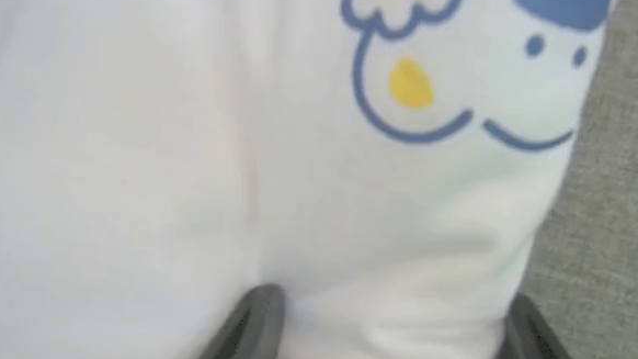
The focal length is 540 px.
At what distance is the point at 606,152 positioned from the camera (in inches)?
3.52

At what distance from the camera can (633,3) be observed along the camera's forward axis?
94mm

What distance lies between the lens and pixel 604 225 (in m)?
0.086

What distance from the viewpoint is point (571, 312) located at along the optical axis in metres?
0.085

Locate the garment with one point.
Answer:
(103, 136)
